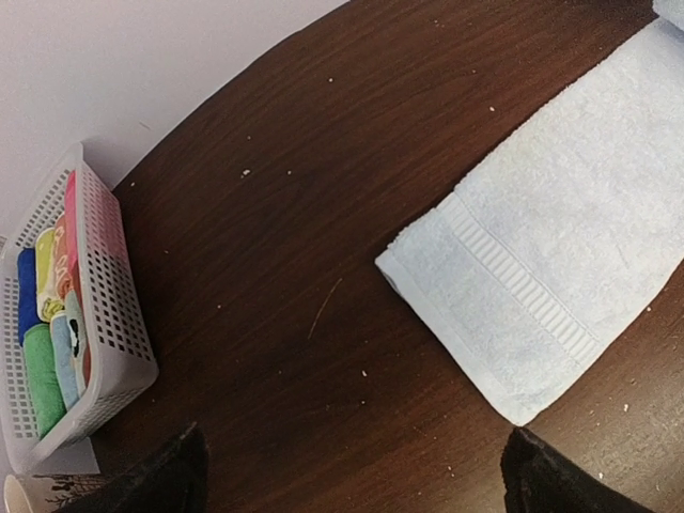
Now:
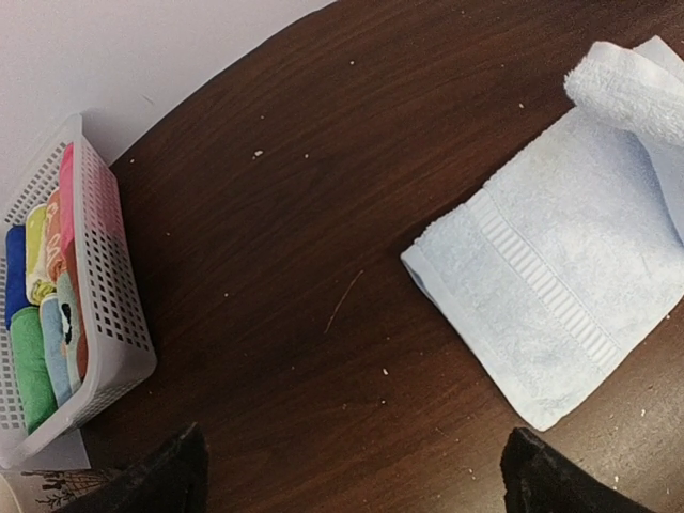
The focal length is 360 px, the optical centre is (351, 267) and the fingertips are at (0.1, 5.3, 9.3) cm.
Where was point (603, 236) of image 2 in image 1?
[576, 230]
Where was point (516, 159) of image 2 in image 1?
[486, 161]
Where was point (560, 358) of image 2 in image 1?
[535, 353]
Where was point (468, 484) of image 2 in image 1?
[448, 482]
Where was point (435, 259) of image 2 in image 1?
[408, 262]
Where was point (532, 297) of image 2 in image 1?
[505, 294]
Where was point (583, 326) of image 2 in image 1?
[558, 320]
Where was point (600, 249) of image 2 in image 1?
[573, 243]
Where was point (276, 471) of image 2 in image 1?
[267, 472]
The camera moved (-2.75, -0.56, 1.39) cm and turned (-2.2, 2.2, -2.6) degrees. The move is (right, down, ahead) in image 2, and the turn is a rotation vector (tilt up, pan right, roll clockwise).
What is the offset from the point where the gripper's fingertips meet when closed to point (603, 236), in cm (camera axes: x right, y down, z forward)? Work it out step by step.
Match in image 1: (576, 230)
Lens distortion: too large to triangulate
Depth by eye ≈ 21.8 cm
Right of the camera ≈ 18.4 cm
Down from the camera ≈ -2.2 cm
Offset = (right, down, depth) - fingertips = (18.4, -2.2, 21.8) - (0.1, 5.3, 9.3) = (18.3, -7.5, 12.5) cm
Between the fingers? no
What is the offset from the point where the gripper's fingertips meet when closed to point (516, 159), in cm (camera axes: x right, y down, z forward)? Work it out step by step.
Match in image 1: (486, 161)
Lens distortion: too large to triangulate
Depth by eye ≈ 24.9 cm
Right of the camera ≈ 12.8 cm
Down from the camera ≈ -8.3 cm
Offset = (right, down, depth) - fingertips = (12.8, -8.3, 24.9) - (0.1, 5.3, 9.3) = (12.7, -13.6, 15.6) cm
Between the fingers? no
